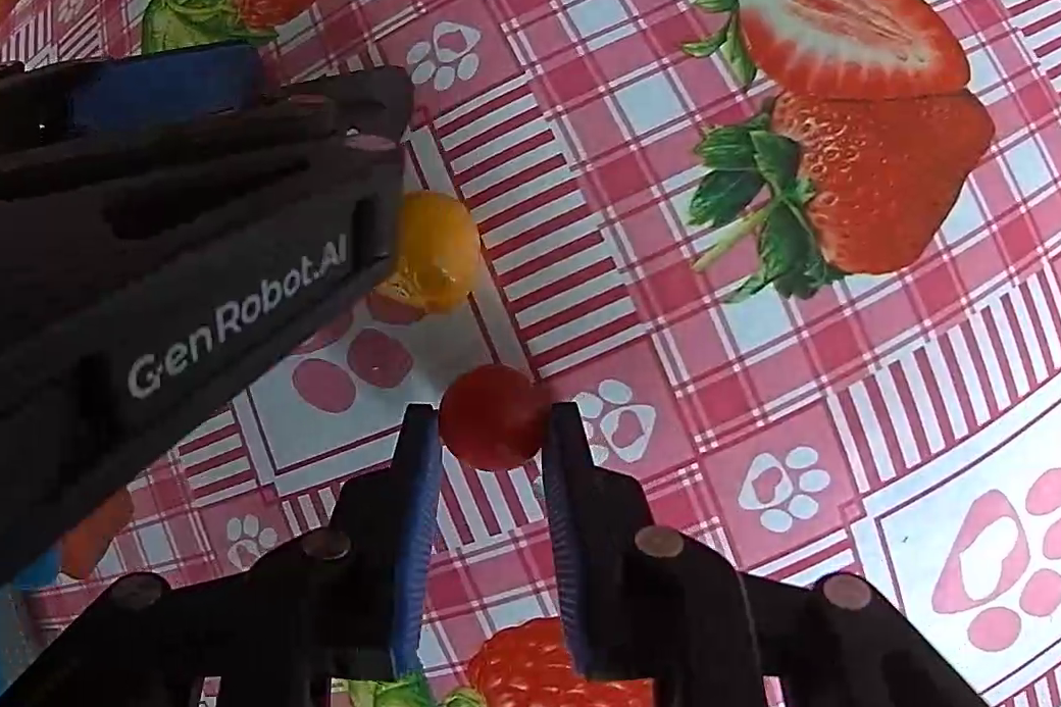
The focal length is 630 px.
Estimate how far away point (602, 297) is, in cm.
13.2
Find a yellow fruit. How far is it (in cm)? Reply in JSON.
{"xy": [438, 245], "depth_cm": 12.3}
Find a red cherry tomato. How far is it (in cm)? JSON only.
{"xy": [494, 410], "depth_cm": 11.8}
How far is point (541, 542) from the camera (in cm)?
12.8
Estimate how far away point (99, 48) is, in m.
0.189
